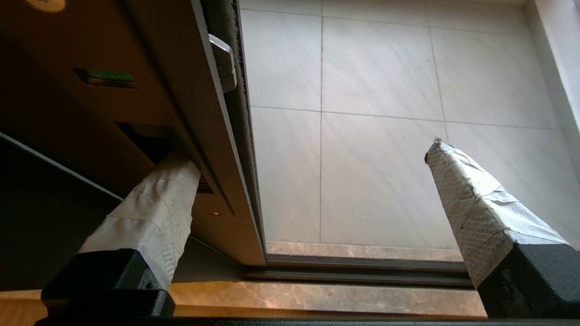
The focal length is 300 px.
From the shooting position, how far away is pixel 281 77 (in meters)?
1.42

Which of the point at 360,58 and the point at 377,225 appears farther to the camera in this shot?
the point at 360,58

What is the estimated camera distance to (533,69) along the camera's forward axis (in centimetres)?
157.0

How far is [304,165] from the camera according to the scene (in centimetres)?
127.6

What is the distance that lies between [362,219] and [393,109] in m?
0.57

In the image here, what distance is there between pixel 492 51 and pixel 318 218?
1.37 metres

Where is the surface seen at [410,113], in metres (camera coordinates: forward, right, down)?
(1.409, 0.588, -0.265)

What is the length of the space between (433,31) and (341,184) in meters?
1.07

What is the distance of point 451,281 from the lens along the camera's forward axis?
1.12 meters

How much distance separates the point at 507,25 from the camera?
1671 mm

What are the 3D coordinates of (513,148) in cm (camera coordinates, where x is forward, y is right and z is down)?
(138.6, 107.7, -9.7)

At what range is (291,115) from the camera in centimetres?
135.5

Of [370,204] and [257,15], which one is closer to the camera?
[370,204]

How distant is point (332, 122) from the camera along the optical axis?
1361 millimetres

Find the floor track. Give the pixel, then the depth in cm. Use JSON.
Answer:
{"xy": [363, 269], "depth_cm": 112.2}

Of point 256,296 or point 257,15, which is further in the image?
point 257,15

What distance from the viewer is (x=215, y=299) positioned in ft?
3.42

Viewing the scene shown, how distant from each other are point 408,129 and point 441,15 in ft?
2.65
